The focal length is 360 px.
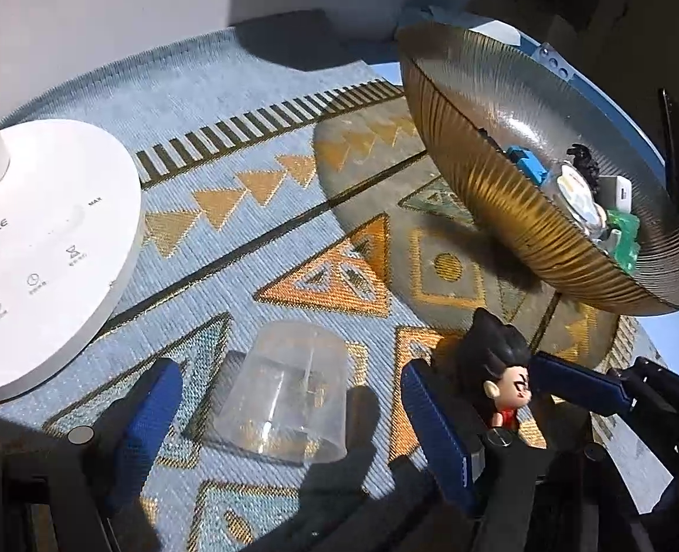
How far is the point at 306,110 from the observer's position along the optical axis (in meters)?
0.223

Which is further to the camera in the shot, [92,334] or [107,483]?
[92,334]

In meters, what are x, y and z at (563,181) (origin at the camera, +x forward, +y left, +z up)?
(0.181, -0.136, 0.054)

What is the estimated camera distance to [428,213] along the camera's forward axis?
200 mm

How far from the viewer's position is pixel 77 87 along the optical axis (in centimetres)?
16.4

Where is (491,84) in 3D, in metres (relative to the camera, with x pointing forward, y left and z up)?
(0.289, -0.152, 0.179)

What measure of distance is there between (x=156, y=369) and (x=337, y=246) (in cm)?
9.9

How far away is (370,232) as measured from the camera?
0.179 metres

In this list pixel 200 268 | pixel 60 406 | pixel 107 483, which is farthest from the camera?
pixel 200 268

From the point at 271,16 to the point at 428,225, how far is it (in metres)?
0.219

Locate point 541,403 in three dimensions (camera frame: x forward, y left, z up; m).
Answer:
(0.155, -0.105, -0.064)

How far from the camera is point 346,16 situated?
0.297 m

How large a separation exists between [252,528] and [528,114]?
0.385m

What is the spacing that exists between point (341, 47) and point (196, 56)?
139 millimetres

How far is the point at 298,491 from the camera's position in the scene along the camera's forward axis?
0.351 feet

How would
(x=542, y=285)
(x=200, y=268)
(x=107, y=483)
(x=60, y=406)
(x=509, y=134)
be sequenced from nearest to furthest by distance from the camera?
(x=107, y=483) → (x=60, y=406) → (x=200, y=268) → (x=542, y=285) → (x=509, y=134)

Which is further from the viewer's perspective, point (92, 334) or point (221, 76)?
point (221, 76)

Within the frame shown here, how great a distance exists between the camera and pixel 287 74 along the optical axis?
0.245 meters

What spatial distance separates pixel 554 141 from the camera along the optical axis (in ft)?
0.982

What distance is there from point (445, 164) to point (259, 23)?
0.204 m

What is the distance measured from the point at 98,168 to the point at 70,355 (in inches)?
3.41

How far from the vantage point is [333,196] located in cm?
18.5

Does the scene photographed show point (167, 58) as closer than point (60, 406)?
No
